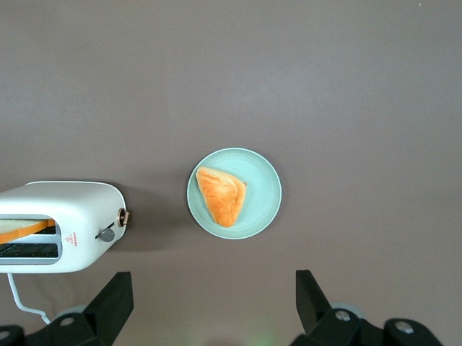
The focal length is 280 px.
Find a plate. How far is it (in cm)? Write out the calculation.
Pixel: (263, 192)
Edge pixels: (187, 193), (281, 193)
Apparent size = 281 - 187 = 94 px
Physical size ≈ 20.3 cm
Distance from the camera = focal length · physical size / apparent size = 280 · 20.3 / 94 = 60.5 cm
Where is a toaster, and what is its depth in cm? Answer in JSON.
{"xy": [58, 225], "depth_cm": 45.8}
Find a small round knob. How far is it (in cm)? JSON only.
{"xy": [123, 218], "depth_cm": 57.9}
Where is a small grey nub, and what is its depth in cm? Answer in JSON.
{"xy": [107, 235], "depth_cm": 47.9}
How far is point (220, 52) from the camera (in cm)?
56.7
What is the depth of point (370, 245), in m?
0.639
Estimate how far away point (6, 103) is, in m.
0.578
